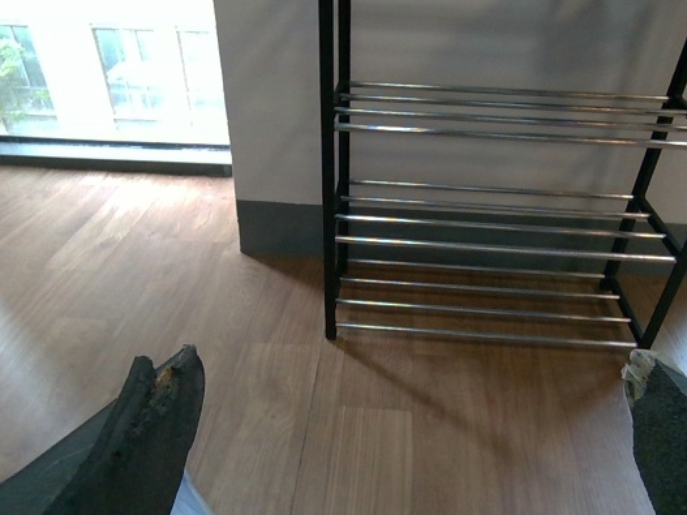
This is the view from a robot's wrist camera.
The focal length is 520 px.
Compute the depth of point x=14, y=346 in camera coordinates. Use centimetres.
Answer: 84.4 centimetres
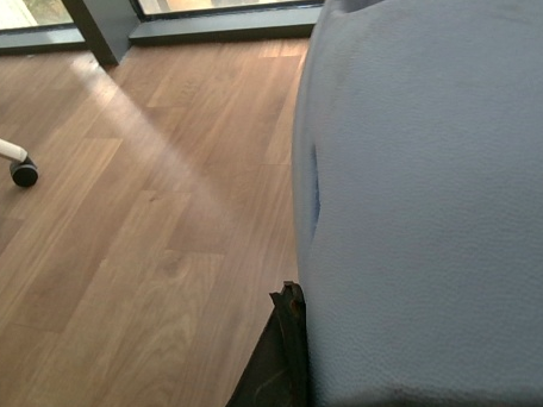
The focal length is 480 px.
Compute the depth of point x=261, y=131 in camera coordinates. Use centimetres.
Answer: 91.4 centimetres
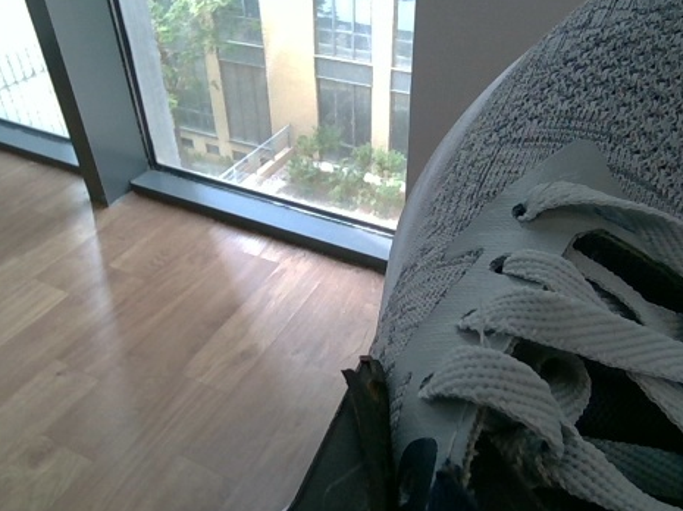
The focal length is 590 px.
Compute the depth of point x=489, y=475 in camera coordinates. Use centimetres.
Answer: 6.8 centimetres
